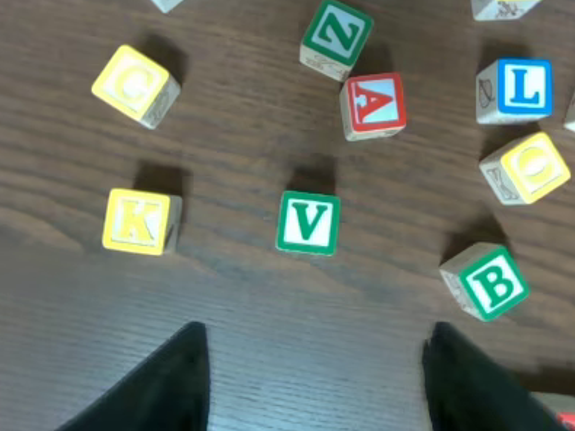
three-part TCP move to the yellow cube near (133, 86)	Left 3.6 inches, then up 0.4 inches, then forward 6.5 inches
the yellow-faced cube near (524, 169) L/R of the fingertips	Right
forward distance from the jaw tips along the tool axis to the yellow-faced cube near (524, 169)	6.2 inches
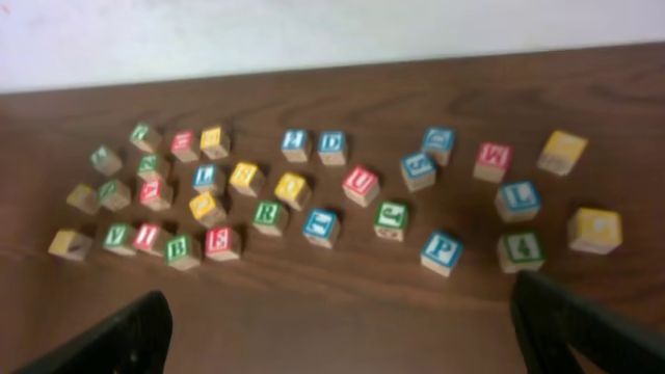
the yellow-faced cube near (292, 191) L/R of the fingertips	Left
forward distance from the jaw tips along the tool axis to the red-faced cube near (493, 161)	10.5 inches
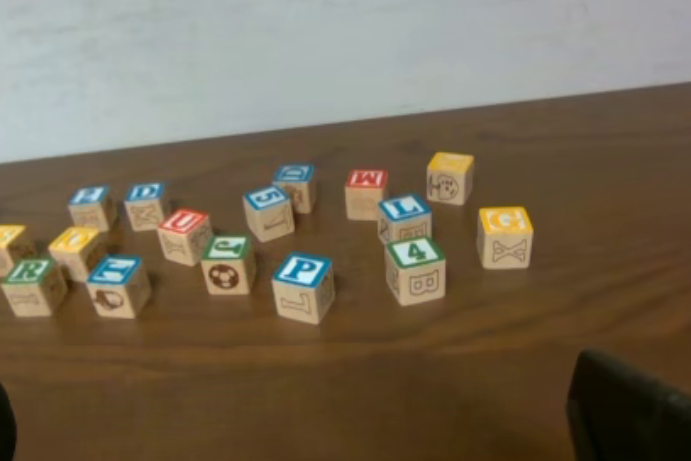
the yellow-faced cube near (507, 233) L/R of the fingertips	Right
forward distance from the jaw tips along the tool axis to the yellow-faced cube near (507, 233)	9.7 inches
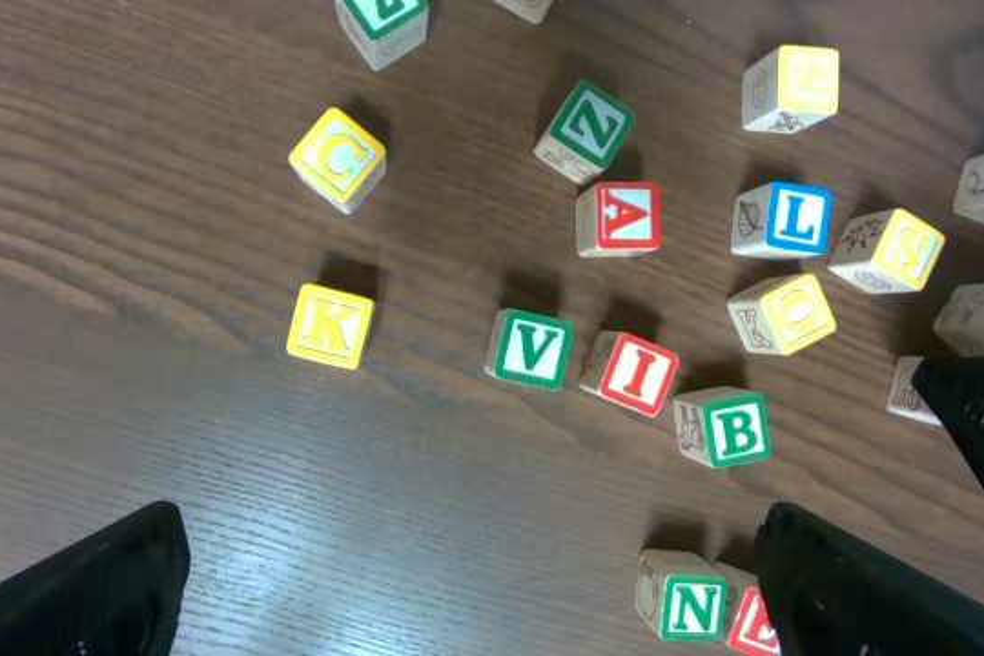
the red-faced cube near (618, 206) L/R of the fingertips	Right
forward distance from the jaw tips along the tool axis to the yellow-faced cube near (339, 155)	7.1 inches
